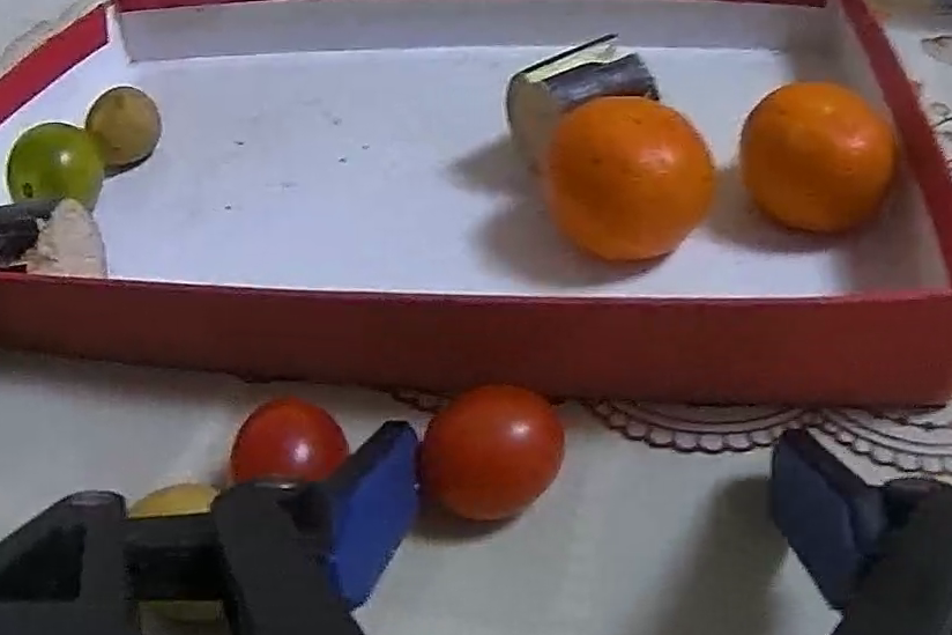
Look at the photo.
The breadth of the orange located at (631, 171) is about 4.2 cm.
Of the two, the orange located at (631, 171) and the red-rimmed tray, the one nearest the camera is the orange.
distance from the orange located at (631, 171) to the red-rimmed tray located at (335, 213) is roughly 9.6 cm
